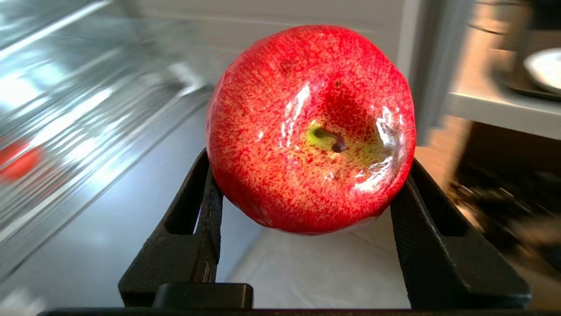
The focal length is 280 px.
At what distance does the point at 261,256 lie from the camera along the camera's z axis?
119.0cm

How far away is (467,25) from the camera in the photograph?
270mm

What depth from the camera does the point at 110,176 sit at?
1.991 ft

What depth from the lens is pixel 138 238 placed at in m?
0.711

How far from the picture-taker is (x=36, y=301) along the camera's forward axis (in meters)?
0.568

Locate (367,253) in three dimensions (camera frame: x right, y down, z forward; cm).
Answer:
(34.3, 38.0, 111.7)

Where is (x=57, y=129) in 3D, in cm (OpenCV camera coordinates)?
(-40.4, -5.2, 50.4)

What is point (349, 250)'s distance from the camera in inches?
44.89

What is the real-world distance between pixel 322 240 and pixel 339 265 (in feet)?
0.398

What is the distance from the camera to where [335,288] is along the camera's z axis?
106.0cm

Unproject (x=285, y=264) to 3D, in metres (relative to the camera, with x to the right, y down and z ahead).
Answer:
(0.017, 0.434, 1.152)

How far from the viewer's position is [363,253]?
112.3cm

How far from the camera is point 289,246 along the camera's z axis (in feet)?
3.919
